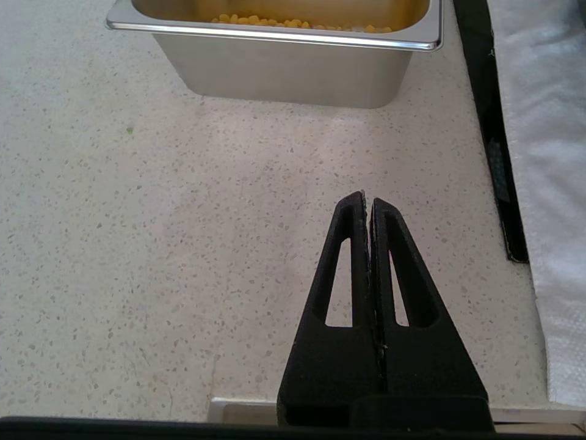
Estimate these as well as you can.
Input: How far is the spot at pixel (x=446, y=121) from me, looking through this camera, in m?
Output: 0.341 m.
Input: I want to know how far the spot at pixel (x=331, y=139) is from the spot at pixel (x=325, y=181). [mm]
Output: 44 mm.
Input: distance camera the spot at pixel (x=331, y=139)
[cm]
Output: 34.2 cm.
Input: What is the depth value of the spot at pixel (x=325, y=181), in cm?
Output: 32.2 cm.
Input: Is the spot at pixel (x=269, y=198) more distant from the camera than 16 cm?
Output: Yes.
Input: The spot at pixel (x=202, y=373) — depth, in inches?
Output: 10.3 in.
